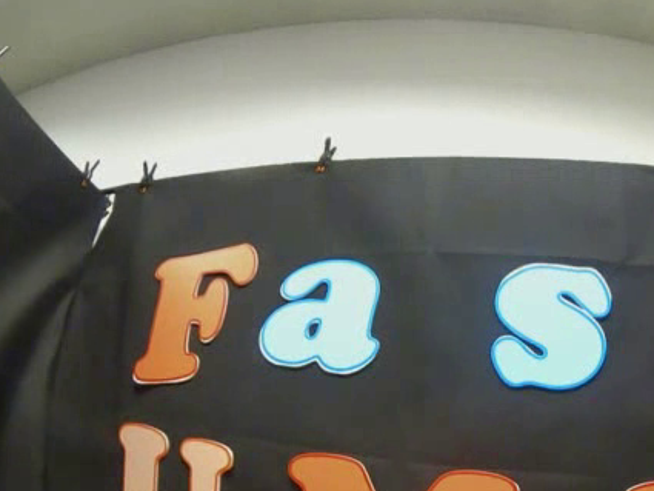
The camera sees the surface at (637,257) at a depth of 0.7 metres.
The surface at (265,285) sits 0.9 metres from the camera.
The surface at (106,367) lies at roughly 1.0 metres from the camera.
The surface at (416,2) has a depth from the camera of 1.6 metres.
